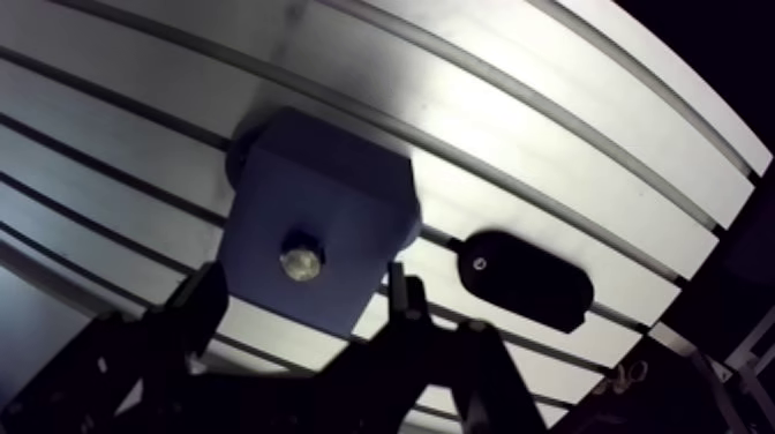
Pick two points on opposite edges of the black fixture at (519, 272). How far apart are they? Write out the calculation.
Real size ≈ 4.4 cm
Endpoints: (503, 308), (533, 243)
Size in pixels = sqrt((533 - 503)^2 + (308 - 243)^2) = 72 px
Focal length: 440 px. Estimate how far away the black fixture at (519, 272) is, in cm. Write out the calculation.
Distance = focal length * real size / size in pixels = 440 * 4.4 / 72 = 26.9 cm
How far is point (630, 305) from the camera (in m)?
0.293
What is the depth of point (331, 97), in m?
0.233
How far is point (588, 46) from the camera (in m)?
0.208
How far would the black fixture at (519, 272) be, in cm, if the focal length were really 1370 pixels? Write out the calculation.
Distance = focal length * real size / size in pixels = 1370 * 4.4 / 72 = 83.7 cm
